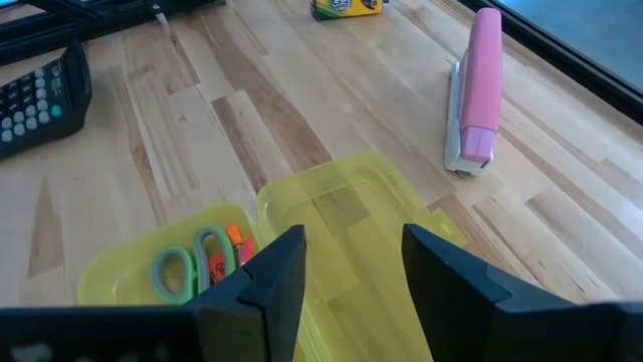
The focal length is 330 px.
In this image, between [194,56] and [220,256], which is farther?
[194,56]

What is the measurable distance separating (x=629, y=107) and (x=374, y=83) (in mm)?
293

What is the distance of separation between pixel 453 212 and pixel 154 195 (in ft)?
0.987

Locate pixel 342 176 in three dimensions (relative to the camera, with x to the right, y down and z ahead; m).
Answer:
(0.015, -0.006, 0.338)

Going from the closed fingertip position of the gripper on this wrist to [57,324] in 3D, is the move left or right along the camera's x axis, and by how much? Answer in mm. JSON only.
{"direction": "left", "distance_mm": 40}

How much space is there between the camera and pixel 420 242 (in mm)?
88

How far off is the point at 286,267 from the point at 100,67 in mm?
514

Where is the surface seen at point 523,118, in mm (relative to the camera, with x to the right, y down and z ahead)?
(228, -74, 375)

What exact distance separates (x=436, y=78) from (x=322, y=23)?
7.73 inches

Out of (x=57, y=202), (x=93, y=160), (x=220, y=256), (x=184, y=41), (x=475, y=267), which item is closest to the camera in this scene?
(x=475, y=267)

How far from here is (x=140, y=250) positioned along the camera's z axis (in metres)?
0.300

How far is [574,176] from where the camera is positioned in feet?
1.086

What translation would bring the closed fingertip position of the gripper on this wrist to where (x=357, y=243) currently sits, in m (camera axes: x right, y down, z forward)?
(0.017, 0.038, 0.189)

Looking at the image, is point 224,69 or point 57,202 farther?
point 224,69

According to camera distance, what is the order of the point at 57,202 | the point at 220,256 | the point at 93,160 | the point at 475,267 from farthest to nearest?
the point at 93,160 > the point at 57,202 > the point at 220,256 > the point at 475,267

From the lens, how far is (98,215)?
32.2 centimetres

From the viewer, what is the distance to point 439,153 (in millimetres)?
351

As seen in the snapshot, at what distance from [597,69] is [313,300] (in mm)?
428

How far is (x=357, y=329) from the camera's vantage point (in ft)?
0.851

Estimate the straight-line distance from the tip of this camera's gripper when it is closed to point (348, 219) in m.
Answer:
0.204

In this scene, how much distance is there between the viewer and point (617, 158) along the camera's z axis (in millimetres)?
341

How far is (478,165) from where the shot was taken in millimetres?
314

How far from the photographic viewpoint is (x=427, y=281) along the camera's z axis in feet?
0.277

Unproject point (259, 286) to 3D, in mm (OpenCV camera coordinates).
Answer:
(-14, 21, 65)

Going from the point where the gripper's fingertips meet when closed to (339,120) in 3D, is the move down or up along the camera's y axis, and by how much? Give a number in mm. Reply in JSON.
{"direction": "up", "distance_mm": 91}

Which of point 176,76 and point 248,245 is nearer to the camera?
point 248,245

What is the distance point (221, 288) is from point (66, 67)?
1.555 ft
